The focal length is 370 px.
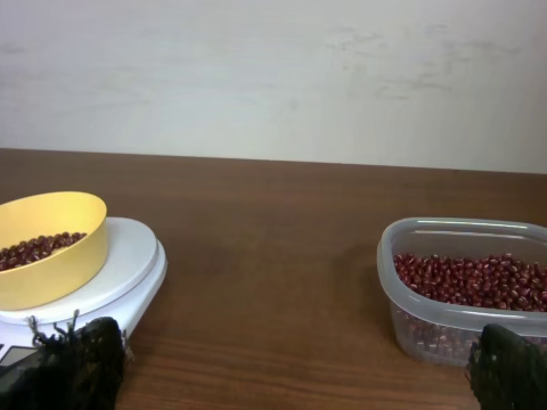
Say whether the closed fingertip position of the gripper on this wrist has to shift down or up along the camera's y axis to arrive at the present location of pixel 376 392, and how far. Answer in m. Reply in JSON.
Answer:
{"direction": "down", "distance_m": 0.101}

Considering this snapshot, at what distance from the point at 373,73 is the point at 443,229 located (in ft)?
1.03

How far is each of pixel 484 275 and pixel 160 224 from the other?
362mm

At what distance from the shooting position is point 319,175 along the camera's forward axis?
580 mm

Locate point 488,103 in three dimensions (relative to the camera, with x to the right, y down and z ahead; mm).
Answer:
(323, -154, 529)

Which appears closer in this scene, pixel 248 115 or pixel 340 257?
pixel 340 257

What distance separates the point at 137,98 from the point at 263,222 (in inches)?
13.15

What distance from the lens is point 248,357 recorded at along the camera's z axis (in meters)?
0.29

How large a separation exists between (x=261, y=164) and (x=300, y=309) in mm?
337

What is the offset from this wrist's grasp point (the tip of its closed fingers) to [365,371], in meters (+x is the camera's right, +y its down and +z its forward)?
(0.062, 0.092, 0.180)

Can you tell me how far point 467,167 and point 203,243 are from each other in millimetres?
440

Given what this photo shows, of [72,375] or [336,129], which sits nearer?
[72,375]

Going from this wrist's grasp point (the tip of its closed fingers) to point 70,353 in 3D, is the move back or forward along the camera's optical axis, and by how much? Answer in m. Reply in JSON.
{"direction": "back", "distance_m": 0.017}

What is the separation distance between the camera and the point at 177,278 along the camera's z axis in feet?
1.24

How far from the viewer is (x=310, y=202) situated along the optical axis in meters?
0.51

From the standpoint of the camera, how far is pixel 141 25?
22.42 inches

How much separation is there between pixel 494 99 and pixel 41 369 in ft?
2.03

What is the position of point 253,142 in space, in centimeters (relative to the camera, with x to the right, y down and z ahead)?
(-3.3, -10.5, 63.1)

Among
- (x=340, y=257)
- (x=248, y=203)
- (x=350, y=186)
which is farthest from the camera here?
(x=350, y=186)

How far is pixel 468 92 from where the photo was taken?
528 millimetres

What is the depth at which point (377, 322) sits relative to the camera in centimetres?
31.5

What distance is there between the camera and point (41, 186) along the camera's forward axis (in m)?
0.57

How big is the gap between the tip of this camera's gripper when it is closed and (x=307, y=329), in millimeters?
232

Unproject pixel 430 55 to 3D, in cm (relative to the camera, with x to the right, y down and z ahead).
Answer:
(22.5, -21.6, 51.4)

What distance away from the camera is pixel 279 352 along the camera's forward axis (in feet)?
0.97

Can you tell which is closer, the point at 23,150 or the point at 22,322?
the point at 22,322

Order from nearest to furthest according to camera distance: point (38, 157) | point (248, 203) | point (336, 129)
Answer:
point (248, 203) < point (336, 129) < point (38, 157)
